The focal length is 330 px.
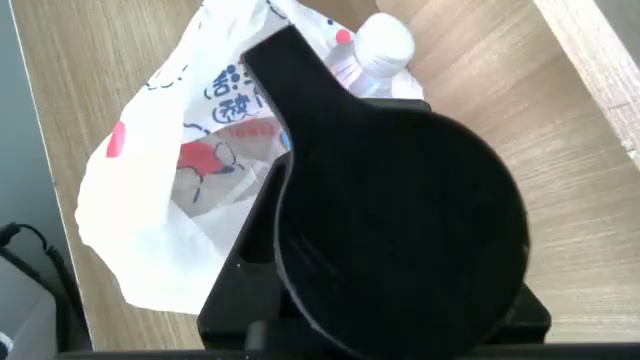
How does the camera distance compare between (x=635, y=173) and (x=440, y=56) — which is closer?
(x=635, y=173)

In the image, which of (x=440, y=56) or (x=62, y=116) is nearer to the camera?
(x=62, y=116)

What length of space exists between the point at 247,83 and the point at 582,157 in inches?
14.49

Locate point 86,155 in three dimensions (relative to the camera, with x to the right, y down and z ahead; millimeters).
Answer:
(-214, -22, 297)

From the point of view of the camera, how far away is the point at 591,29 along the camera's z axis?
0.254 meters

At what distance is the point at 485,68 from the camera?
0.427 meters

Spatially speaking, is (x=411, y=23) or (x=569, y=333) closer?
(x=569, y=333)

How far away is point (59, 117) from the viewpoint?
0.298m

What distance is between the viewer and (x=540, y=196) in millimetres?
396

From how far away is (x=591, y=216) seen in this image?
0.355m

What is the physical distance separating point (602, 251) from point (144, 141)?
459 mm

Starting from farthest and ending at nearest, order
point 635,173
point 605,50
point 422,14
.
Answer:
point 422,14 → point 635,173 → point 605,50

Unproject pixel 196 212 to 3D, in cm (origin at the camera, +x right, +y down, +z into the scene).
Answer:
(-11.9, 3.3, 31.8)

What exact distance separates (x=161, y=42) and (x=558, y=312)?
0.582 metres

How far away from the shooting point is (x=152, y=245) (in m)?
0.212

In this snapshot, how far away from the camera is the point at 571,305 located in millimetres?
391

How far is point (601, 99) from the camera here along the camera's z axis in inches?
10.39

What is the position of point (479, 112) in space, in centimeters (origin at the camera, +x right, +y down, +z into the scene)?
(22.0, -9.2, 44.4)

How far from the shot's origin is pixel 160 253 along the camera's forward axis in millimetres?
213

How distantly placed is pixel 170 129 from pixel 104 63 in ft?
0.641

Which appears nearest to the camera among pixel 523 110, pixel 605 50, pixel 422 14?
pixel 605 50

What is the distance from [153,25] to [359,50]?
0.285m

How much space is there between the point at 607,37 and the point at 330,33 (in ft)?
0.710
